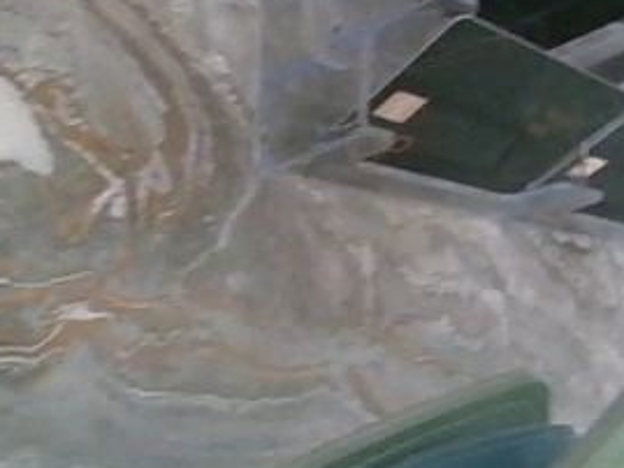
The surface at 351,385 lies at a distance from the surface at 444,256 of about 2 inches.
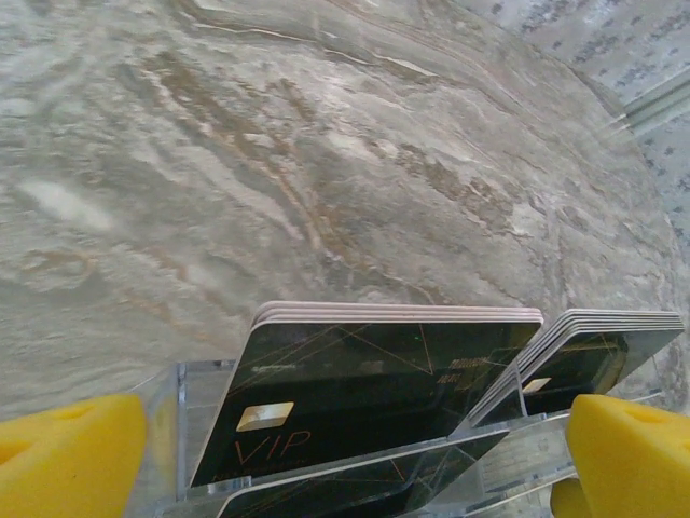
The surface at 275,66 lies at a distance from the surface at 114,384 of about 8 inches.
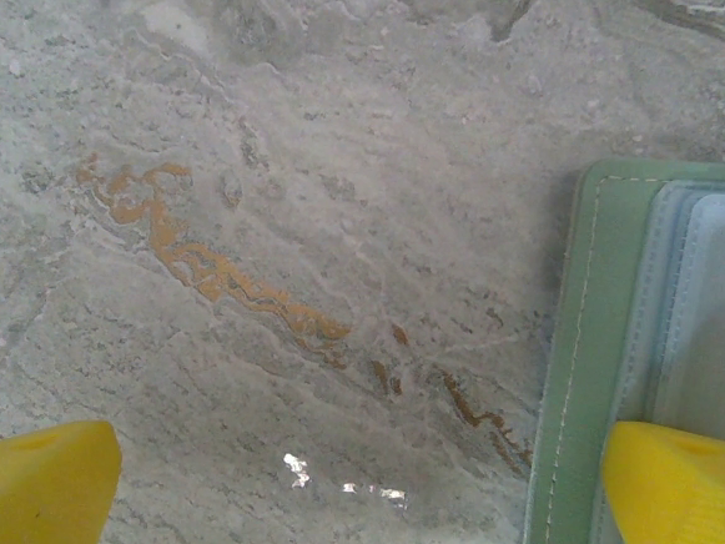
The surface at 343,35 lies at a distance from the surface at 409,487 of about 4 inches.
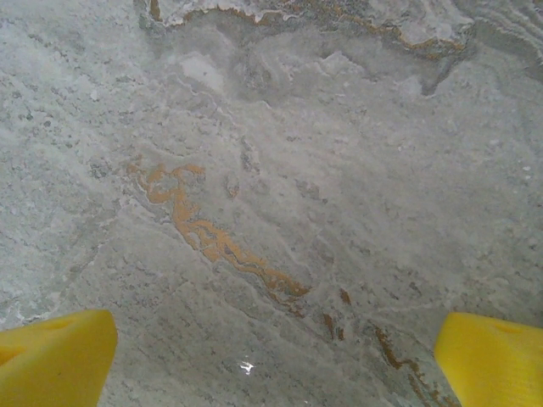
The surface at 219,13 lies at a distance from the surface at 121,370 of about 5 inches.
